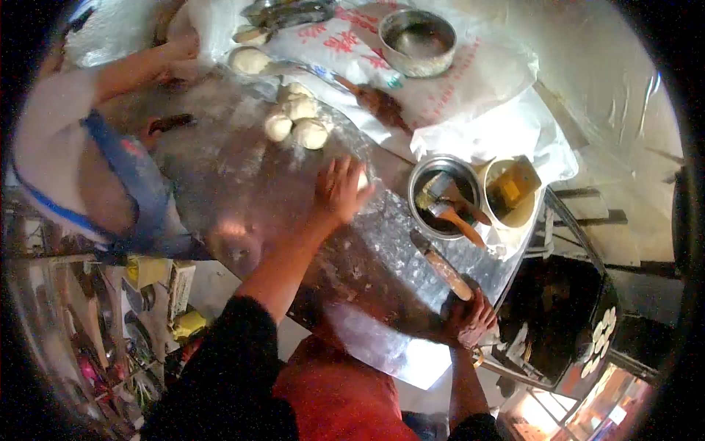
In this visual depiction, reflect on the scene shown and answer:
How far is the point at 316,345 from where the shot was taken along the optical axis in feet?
1.555

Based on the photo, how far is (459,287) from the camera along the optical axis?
1.433ft

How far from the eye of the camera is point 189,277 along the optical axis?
1.092 metres

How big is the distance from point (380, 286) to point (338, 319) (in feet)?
0.395

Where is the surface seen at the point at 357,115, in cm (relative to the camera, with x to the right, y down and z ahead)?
(2.4, -24.1, 46.4)

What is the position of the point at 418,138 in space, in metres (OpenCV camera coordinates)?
(0.135, -0.159, 0.387)

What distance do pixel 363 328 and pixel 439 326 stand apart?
0.179 metres

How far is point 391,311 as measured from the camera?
1.541 feet

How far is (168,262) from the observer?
937mm

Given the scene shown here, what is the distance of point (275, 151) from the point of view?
49.4cm

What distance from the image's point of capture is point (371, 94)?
43.0cm

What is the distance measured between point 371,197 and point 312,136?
0.600 feet

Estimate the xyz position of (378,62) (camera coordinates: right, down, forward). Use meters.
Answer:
(0.067, -0.348, 0.391)

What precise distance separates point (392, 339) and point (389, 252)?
0.206 m

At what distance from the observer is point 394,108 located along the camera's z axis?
435 mm

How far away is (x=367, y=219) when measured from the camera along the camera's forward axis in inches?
18.81
